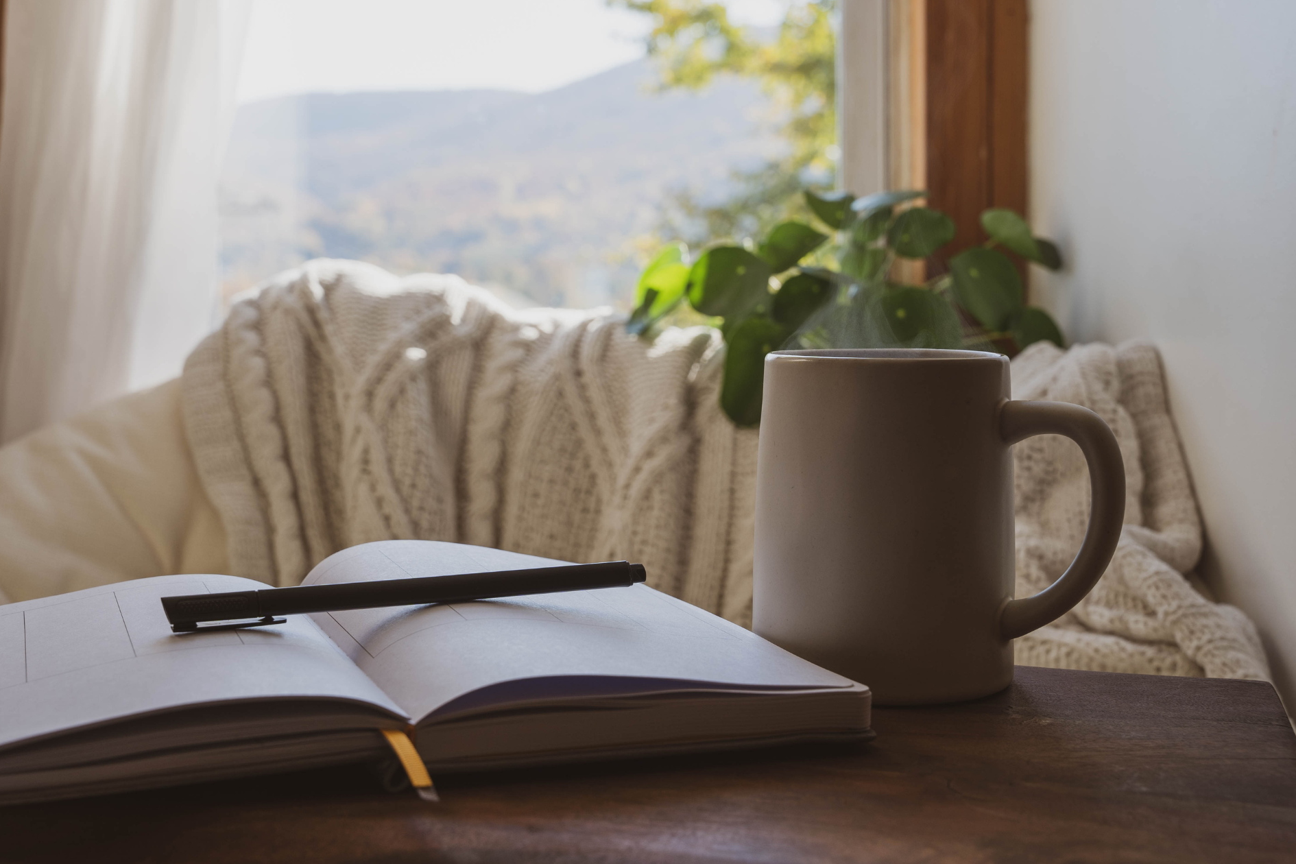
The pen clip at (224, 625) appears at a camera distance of 37 cm.
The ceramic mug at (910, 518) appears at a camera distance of 39 cm.
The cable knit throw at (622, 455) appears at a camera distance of 86 cm.
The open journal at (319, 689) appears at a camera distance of 32 cm.
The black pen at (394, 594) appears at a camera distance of 38 cm.
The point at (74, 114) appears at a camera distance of 106 cm.
